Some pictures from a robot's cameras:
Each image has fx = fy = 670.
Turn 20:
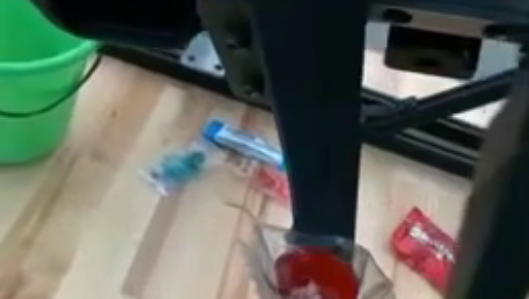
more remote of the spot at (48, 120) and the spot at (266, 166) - the spot at (266, 166)
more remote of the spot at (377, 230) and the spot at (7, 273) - the spot at (377, 230)
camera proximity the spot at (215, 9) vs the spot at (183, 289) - the spot at (215, 9)
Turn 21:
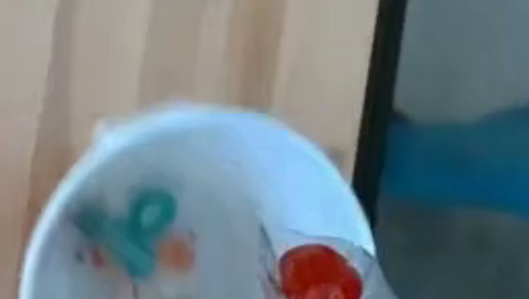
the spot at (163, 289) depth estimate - 33.0 centimeters
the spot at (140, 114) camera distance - 35.7 centimeters
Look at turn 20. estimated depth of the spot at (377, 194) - 67.9 centimeters
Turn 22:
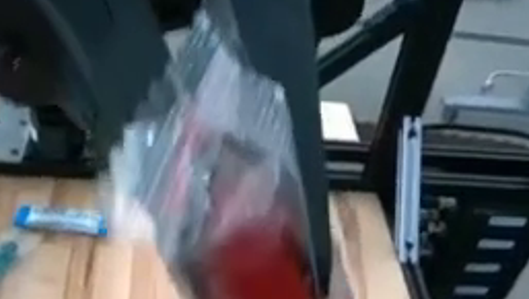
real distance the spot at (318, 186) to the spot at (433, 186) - 72.6 centimeters
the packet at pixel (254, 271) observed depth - 7.8 centimeters
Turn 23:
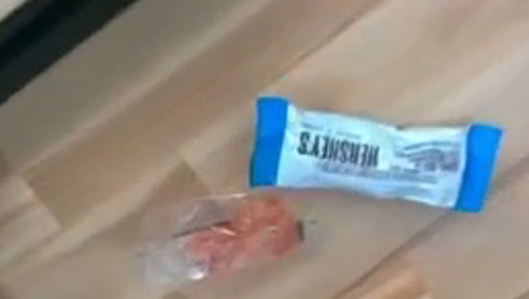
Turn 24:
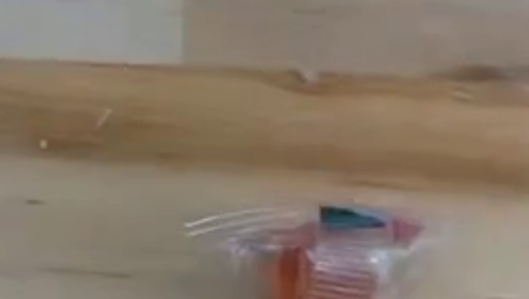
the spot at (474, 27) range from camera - 9.6 centimeters
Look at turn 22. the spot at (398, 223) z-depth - 70.8 centimeters
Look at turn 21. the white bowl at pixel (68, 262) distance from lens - 31.8 centimeters
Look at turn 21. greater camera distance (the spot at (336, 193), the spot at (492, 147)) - the spot at (492, 147)
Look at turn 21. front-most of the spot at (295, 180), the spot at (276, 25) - the spot at (295, 180)
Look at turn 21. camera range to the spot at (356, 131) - 41.5 centimeters
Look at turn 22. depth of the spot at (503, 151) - 84.0 centimeters
